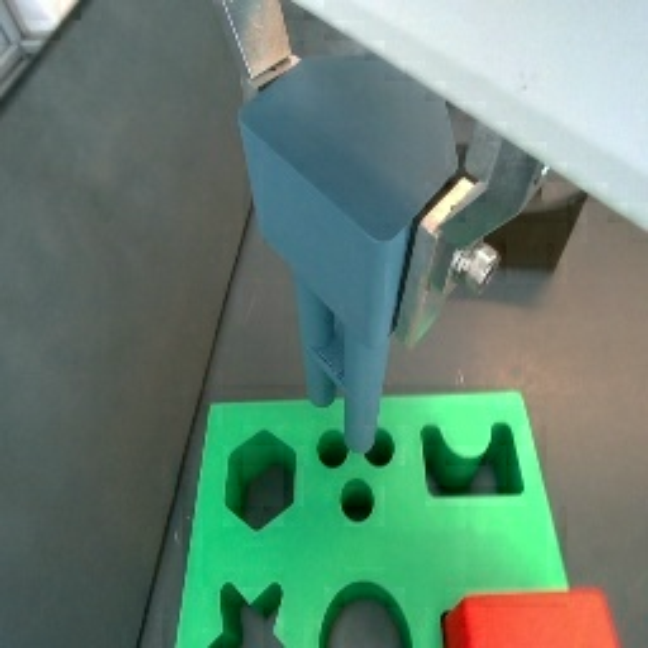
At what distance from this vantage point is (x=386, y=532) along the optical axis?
0.250 metres

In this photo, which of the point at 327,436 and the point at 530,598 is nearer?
the point at 530,598

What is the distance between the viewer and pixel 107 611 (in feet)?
0.880

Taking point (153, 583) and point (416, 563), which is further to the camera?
point (153, 583)

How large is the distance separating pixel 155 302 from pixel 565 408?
357mm

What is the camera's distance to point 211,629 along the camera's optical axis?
0.772ft

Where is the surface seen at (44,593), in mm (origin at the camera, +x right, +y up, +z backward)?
(-171, -126, -247)

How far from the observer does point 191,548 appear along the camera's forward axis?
0.258 meters

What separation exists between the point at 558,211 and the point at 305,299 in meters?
0.278

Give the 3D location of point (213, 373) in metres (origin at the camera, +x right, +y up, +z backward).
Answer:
(-0.097, -0.033, -0.374)

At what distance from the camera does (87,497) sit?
0.276m

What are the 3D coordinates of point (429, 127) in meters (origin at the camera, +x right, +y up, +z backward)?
(0.039, 0.051, -0.135)

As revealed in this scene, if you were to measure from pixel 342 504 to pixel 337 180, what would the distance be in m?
0.195

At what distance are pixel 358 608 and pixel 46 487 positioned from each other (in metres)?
0.219

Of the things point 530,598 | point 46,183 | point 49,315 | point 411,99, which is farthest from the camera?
point 46,183

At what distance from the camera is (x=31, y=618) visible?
0.240 metres

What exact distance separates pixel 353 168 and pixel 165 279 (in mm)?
275

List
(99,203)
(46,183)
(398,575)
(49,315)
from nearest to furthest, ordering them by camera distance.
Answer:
(398,575) → (49,315) → (46,183) → (99,203)

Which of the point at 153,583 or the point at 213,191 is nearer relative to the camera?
the point at 153,583

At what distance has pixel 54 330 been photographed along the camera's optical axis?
0.288 meters

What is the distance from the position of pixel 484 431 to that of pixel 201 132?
0.363 meters

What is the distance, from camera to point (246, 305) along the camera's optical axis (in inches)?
16.03

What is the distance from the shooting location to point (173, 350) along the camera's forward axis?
0.350 metres
